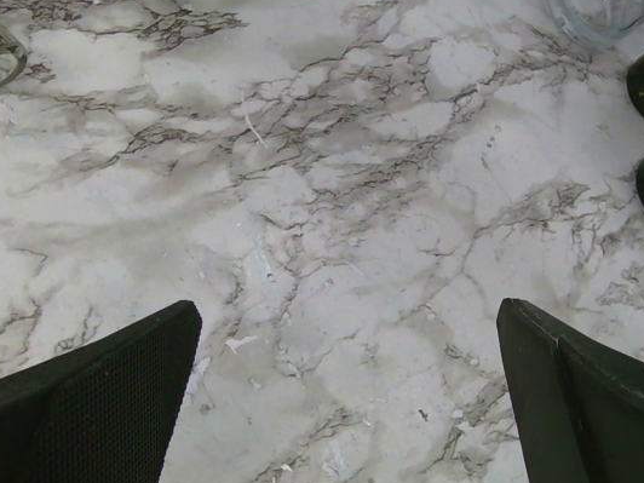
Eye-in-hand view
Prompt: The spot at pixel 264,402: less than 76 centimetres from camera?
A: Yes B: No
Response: A: Yes

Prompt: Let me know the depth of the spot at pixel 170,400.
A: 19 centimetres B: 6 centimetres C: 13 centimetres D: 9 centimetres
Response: C: 13 centimetres

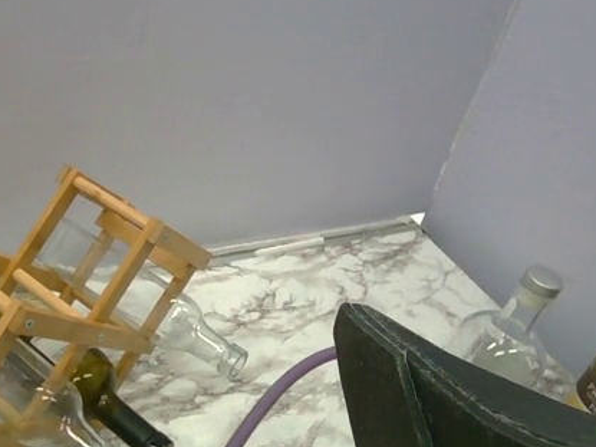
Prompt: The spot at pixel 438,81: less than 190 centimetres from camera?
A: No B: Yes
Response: B: Yes

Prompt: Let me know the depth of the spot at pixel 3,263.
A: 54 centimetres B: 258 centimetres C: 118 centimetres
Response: A: 54 centimetres

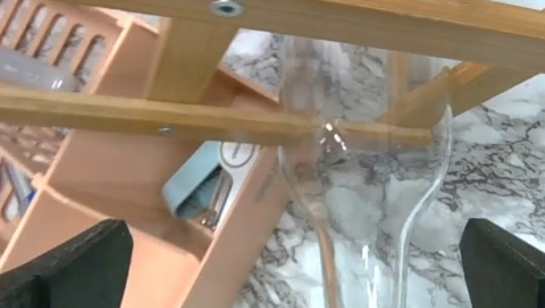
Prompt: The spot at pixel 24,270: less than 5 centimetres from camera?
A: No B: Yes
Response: A: No

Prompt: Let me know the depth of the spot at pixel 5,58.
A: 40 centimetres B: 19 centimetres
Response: A: 40 centimetres

